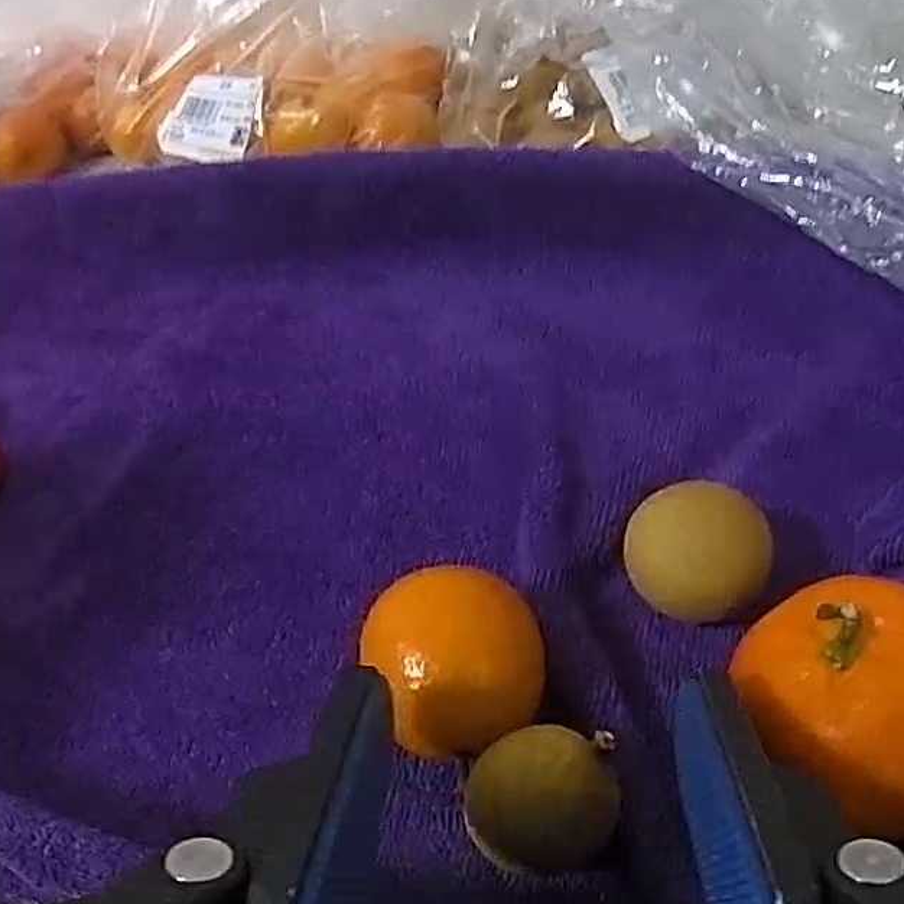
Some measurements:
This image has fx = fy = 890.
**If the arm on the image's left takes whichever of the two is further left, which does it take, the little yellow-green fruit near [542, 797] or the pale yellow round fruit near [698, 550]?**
the little yellow-green fruit

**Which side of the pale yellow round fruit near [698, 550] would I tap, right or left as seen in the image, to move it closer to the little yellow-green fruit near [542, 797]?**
right

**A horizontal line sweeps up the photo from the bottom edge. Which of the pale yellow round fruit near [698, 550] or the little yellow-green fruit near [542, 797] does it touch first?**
the little yellow-green fruit

